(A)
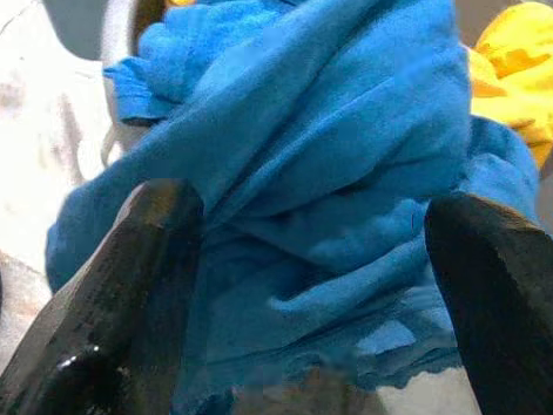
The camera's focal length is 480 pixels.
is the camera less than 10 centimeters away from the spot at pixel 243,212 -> no
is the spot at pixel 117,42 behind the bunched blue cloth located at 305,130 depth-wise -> yes
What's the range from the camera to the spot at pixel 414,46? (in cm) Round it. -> 16 centimeters
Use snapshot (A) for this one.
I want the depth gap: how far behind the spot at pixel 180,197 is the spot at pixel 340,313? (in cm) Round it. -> 8 centimeters
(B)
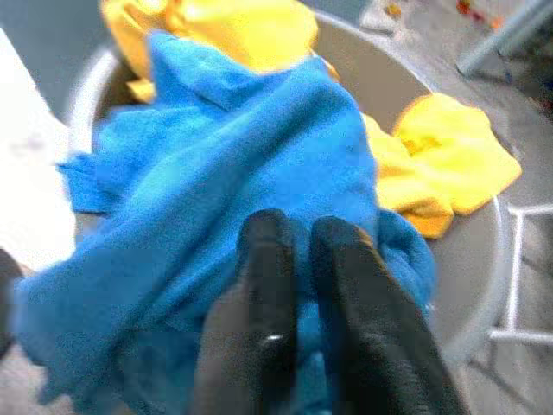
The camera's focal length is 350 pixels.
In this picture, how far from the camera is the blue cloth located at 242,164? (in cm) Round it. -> 12 centimeters
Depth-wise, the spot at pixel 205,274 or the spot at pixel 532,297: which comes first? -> the spot at pixel 205,274
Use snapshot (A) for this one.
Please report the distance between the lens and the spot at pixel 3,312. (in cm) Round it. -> 72 centimeters
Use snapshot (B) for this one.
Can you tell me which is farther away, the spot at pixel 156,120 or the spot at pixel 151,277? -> the spot at pixel 156,120
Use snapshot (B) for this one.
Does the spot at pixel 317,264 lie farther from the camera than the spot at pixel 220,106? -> no
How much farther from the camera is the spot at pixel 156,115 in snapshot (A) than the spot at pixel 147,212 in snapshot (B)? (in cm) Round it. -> 10 centimeters
